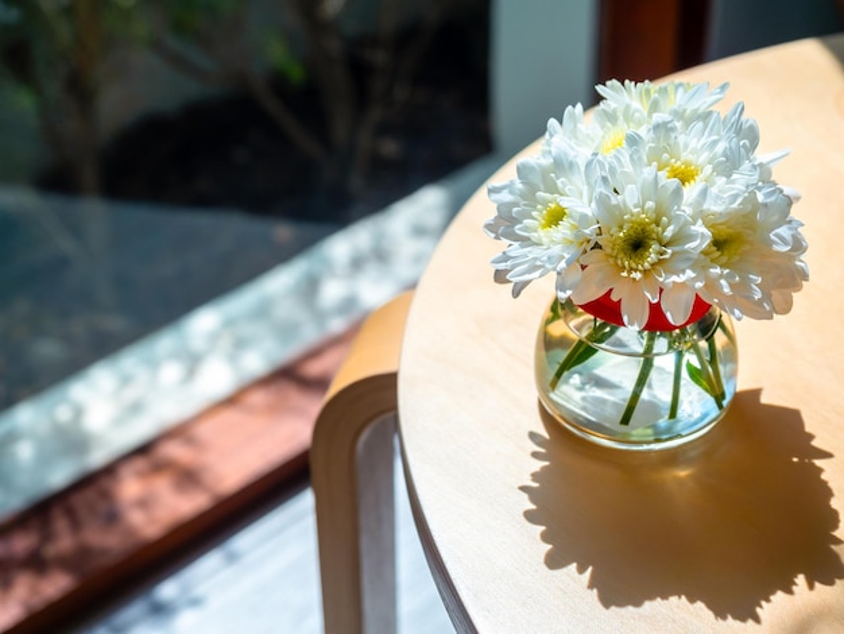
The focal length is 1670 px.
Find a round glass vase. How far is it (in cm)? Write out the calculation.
Position in the image: (635, 378)
Edges: (535, 370), (735, 386)
Span in the image = sqrt((735 - 535)^2 + (386 - 370)^2) = 201 px
Physical span ≈ 9.0 cm
Depth = focal length * physical span / span in the image = 1670 * 9.0 / 201 = 74.8 cm
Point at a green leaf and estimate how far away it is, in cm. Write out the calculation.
Position in the image: (584, 350)
Edges: (550, 383), (611, 324)
Span in the image = sqrt((611 - 550)^2 + (383 - 324)^2) = 85 px
Physical span ≈ 3.8 cm
Depth = focal length * physical span / span in the image = 1670 * 3.8 / 85 = 74.7 cm
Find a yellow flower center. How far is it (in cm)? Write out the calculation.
Position in the image: (637, 246)
Edges: (624, 274), (647, 216)
Span in the image = sqrt((647 - 624)^2 + (274 - 216)^2) = 62 px
Physical span ≈ 2.5 cm
Depth = focal length * physical span / span in the image = 1670 * 2.5 / 62 = 67.3 cm
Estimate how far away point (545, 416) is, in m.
0.79
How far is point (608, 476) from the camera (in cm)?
75.8
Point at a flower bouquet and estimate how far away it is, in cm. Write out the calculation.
Position in the image: (646, 256)
Edges: (630, 445), (665, 84)
Span in the image = sqrt((665 - 630)^2 + (445 - 84)^2) = 363 px
Physical span ≈ 14.9 cm
Depth = focal length * physical span / span in the image = 1670 * 14.9 / 363 = 68.5 cm
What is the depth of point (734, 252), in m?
0.68
